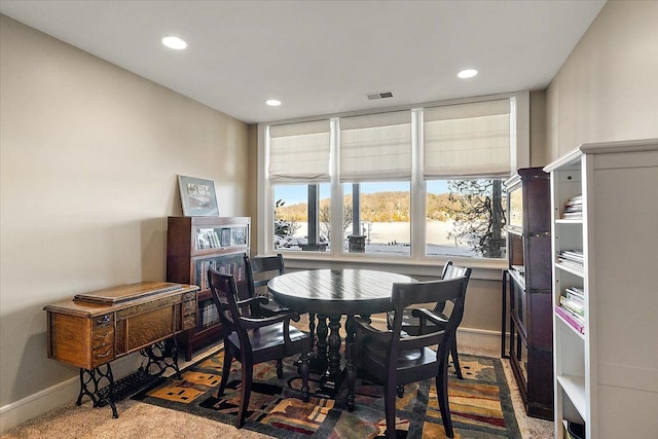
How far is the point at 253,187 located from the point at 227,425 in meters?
3.14

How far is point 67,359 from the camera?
2312mm

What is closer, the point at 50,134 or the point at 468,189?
the point at 50,134

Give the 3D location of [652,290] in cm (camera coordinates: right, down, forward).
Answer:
(130, 28, 139)

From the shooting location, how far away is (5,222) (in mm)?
2217

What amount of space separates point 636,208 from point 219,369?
10.1ft

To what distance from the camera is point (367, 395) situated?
8.43 ft

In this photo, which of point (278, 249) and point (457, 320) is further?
point (278, 249)

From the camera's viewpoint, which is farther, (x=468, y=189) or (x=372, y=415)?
(x=468, y=189)

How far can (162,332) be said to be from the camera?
9.04ft

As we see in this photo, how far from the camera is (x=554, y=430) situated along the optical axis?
6.91ft

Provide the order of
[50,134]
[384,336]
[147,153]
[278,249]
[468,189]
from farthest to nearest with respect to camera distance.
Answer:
[278,249] > [468,189] > [147,153] > [50,134] > [384,336]

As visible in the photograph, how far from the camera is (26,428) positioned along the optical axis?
223 cm

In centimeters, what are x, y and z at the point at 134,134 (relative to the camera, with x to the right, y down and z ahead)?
(-175, -77, 311)

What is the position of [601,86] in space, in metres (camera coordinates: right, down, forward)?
(1.76, -0.85, 2.23)

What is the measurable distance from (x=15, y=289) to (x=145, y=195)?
1229 millimetres

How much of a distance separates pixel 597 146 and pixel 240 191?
3913 millimetres

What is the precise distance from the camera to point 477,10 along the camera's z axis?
2.16 meters

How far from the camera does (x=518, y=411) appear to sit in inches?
93.4

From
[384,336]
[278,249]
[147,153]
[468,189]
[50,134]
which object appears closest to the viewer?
[384,336]

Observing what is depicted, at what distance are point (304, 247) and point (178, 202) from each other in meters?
1.68

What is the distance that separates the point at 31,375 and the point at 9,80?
77.2 inches

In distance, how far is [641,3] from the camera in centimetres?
177
